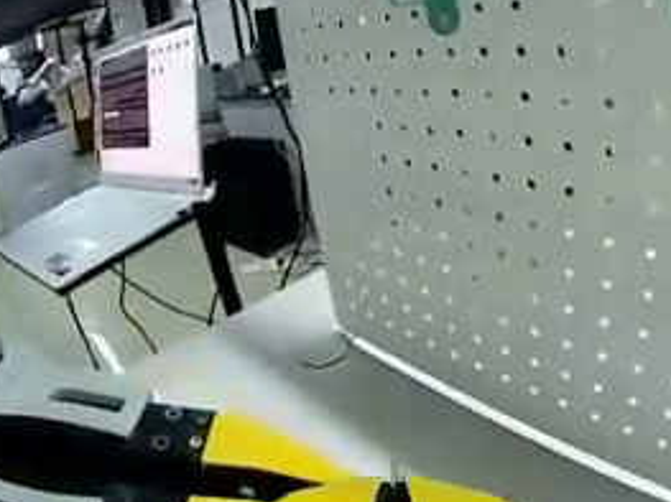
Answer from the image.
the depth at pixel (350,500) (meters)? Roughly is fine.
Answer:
about 0.09 m
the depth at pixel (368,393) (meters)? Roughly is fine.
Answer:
about 0.47 m
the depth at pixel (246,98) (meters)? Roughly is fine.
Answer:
about 2.87 m
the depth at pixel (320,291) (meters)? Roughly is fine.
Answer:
about 0.66 m
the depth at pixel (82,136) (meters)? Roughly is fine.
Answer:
about 4.29 m
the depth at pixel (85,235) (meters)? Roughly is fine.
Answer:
about 0.70 m
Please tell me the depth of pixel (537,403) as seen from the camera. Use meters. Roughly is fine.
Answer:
about 0.36 m
